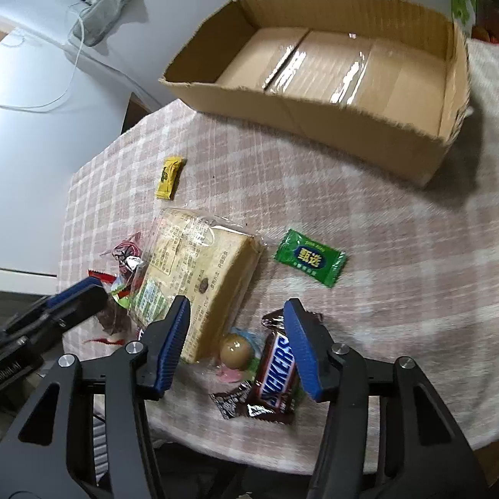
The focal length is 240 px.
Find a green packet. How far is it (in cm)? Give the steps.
Pixel: (309, 257)
Endpoints: (303, 271), (318, 242)
Size in pixels = √((318 − 303)² + (271 − 242)²) = 33 px
Real size ≈ 2.2 cm
Distance from the camera = focal length × real size ÷ size in pixels = 240 × 2.2 ÷ 33 = 16.0 cm
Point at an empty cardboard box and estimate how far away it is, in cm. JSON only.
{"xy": [329, 69], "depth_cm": 16.5}
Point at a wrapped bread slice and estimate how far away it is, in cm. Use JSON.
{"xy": [194, 276], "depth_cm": 16.6}
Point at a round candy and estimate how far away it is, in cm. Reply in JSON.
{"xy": [233, 351], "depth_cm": 16.0}
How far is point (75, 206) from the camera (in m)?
0.38
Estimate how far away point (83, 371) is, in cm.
6.1
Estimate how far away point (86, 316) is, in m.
0.13
